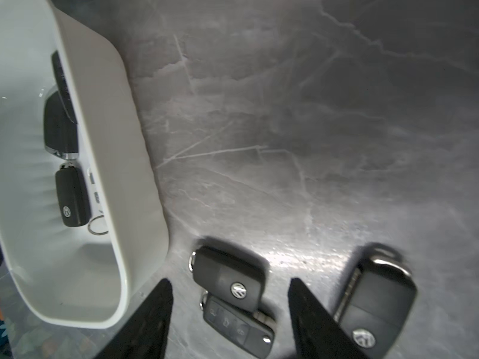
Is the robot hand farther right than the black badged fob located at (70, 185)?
yes
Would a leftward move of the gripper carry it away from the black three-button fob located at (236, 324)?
yes
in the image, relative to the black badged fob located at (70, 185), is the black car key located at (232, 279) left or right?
right
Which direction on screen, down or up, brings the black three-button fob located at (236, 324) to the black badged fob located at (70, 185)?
up
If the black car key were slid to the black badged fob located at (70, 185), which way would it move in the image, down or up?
up
